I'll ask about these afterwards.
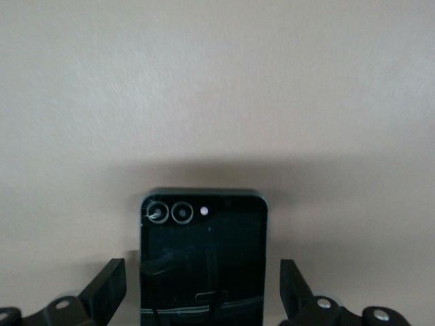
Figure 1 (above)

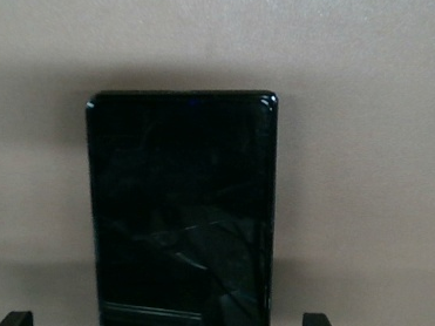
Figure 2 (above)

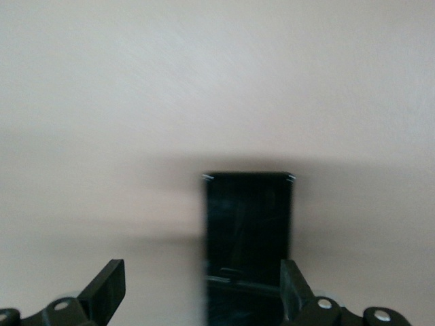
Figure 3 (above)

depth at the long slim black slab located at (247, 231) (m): 0.198
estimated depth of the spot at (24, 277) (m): 0.239
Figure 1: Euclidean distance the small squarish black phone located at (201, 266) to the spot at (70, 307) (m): 0.064
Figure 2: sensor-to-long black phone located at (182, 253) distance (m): 0.172
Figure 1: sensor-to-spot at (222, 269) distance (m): 0.145
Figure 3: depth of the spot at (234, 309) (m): 0.209
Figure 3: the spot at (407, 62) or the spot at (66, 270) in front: spot at (407, 62)
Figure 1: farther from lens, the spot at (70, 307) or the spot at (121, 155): spot at (121, 155)
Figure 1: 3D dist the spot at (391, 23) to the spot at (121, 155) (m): 0.179
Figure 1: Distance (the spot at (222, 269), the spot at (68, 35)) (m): 0.155
